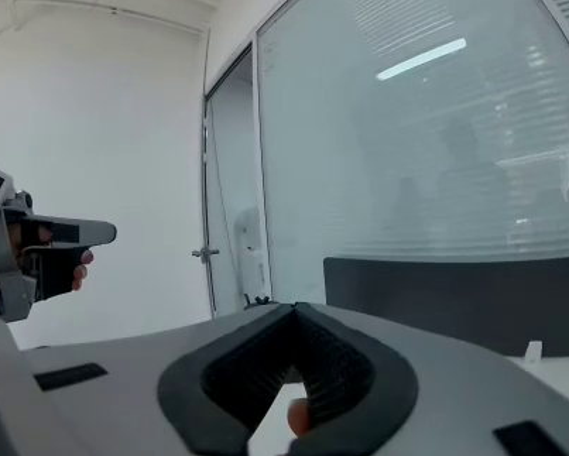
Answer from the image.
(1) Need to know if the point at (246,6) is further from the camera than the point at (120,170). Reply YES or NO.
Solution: NO
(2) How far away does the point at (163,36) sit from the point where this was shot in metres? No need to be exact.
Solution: 1.6
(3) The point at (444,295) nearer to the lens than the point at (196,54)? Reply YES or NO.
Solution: YES
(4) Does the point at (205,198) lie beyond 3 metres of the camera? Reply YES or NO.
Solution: NO
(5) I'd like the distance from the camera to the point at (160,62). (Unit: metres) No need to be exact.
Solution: 1.7
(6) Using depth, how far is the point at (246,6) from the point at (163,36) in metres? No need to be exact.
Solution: 1.2
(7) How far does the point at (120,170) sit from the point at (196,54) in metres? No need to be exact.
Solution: 1.6
